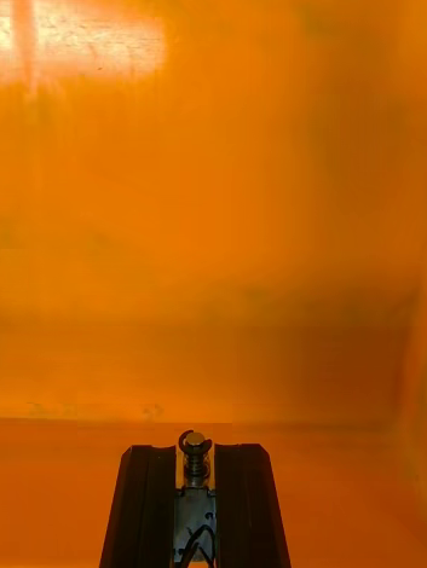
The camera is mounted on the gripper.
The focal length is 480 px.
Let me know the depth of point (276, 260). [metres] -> 0.187 metres
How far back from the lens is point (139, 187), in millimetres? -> 174 millimetres
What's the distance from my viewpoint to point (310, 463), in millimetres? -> 207 millimetres
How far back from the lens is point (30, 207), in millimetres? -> 176 millimetres
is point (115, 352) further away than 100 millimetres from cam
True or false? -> True
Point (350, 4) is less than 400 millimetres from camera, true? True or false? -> True
